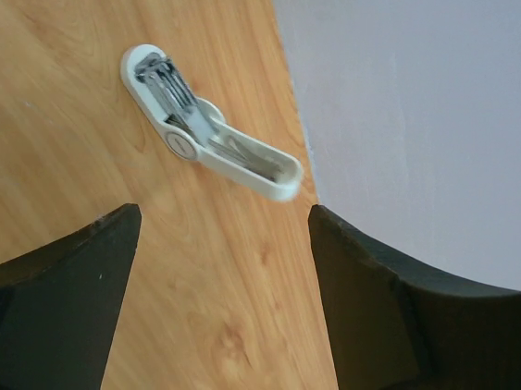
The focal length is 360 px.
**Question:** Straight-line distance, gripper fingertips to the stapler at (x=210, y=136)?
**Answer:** 0.064 m

